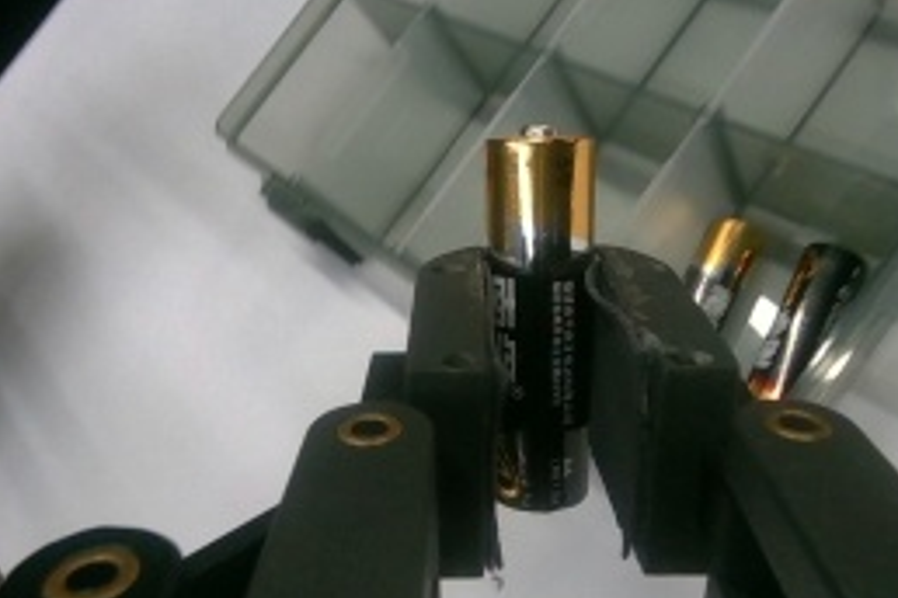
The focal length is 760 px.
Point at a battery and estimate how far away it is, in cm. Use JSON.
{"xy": [541, 165], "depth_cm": 8.2}
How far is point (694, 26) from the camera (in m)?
0.221
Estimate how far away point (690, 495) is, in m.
0.078
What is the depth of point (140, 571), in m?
0.057
